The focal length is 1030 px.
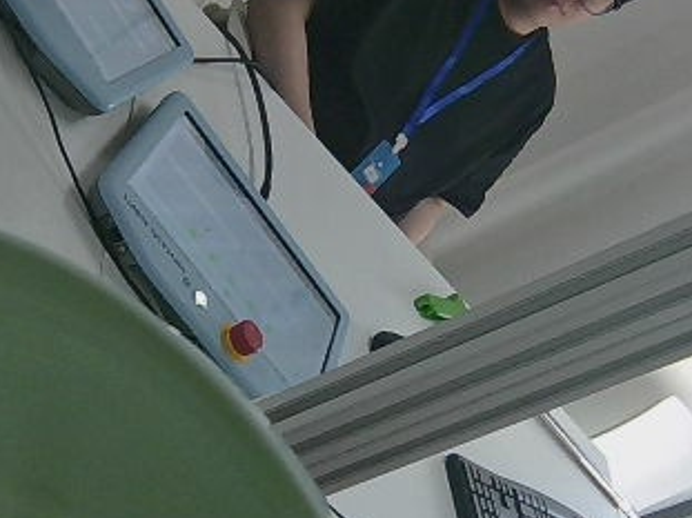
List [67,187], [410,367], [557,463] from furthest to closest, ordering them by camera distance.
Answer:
[557,463], [67,187], [410,367]

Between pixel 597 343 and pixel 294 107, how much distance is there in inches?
43.91

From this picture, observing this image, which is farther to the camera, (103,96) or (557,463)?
(557,463)

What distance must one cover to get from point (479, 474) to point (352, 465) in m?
0.742

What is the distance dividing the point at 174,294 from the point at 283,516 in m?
0.632

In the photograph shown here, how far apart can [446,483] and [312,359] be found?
319 mm

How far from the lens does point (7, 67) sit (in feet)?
2.660

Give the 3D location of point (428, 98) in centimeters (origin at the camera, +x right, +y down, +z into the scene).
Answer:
(13.1, -25.4, 164.4)

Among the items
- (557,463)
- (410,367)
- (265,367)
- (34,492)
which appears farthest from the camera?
(557,463)

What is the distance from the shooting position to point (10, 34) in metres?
0.829

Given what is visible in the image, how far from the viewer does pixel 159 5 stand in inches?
39.42

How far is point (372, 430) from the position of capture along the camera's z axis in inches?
20.25

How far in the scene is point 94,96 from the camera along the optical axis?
0.842m

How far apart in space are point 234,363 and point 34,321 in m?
0.654

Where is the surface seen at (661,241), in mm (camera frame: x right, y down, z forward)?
(138, -8, 453)

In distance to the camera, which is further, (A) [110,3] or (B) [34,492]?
(A) [110,3]

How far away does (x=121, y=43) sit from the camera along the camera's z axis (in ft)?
3.011

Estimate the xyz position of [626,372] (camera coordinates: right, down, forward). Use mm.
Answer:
(131, 53, 485)

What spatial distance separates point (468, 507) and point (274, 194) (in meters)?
0.425

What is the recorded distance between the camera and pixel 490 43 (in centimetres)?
166.1

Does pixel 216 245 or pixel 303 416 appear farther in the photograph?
pixel 216 245

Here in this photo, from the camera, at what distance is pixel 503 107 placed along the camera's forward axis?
1728mm

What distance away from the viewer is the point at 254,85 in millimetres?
1196
